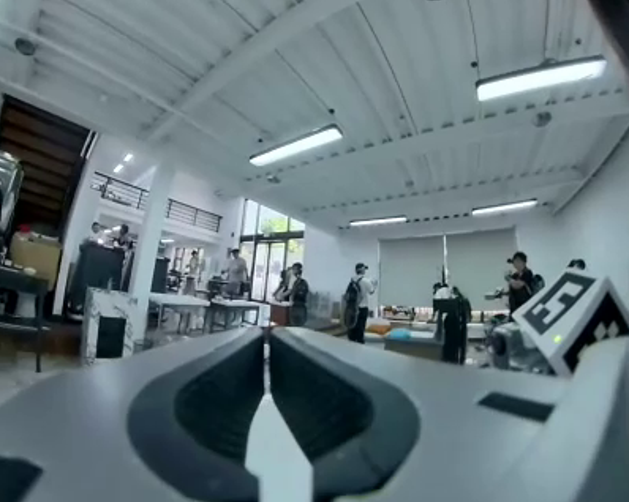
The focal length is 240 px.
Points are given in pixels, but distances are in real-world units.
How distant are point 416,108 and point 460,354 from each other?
10.654 ft

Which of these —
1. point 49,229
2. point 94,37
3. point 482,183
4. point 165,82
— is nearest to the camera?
point 94,37

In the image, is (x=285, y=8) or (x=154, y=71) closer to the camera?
(x=285, y=8)

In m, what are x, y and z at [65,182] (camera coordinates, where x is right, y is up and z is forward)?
(-3.561, 0.866, 2.176)

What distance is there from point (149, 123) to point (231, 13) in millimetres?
1849

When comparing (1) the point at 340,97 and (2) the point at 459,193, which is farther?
(2) the point at 459,193

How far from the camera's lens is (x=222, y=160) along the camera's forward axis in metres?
3.12

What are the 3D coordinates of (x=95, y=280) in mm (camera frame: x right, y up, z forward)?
(-2490, -452, 2069)

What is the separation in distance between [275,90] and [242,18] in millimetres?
760

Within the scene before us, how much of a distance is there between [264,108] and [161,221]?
6.161ft

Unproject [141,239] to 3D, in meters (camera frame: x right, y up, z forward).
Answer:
(-2.036, 0.080, 2.355)

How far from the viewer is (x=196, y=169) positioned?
298.1cm

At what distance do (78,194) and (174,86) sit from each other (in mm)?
1798

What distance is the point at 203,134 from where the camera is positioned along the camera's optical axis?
2.48m

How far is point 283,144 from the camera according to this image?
7.359 ft

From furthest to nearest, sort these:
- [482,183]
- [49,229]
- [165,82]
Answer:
[482,183]
[49,229]
[165,82]

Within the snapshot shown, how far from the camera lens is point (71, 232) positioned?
1.83m

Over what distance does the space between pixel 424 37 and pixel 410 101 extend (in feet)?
2.33

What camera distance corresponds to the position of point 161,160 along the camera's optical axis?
8.175ft

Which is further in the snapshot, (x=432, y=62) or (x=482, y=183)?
(x=482, y=183)

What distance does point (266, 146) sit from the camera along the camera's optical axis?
2763 millimetres

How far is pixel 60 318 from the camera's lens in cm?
169.0

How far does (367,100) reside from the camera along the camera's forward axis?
198.1cm
